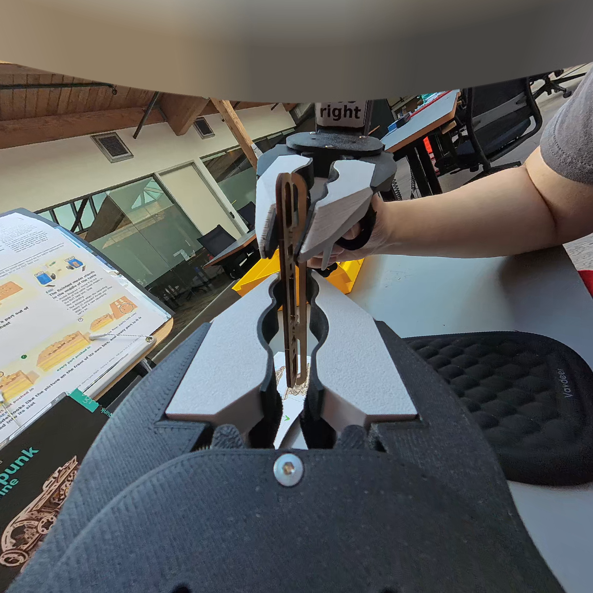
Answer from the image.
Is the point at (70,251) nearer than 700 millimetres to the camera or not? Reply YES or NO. YES
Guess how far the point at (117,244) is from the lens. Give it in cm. I'd say 402 centimetres.
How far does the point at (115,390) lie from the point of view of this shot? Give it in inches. Roughly 45 inches.
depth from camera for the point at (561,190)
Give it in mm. Roughly 244 millimetres from the viewpoint.
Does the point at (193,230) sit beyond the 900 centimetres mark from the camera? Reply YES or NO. NO
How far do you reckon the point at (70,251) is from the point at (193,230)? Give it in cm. Roughly 489 centimetres in a straight line.
